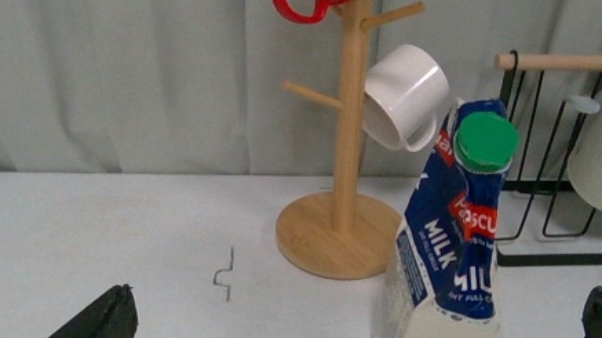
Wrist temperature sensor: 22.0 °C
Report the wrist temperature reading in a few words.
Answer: 22.0 °C
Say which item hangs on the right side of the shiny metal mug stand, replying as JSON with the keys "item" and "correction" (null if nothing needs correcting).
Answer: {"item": "white mug", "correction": "The mug stand is wooden, not shiny metal."}
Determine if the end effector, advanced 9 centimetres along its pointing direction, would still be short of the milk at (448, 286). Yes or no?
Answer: Yes
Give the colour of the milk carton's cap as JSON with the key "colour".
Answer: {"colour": "green"}
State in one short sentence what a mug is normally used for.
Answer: A mug is normally used for drinking hot drinks such as tea or coffee.
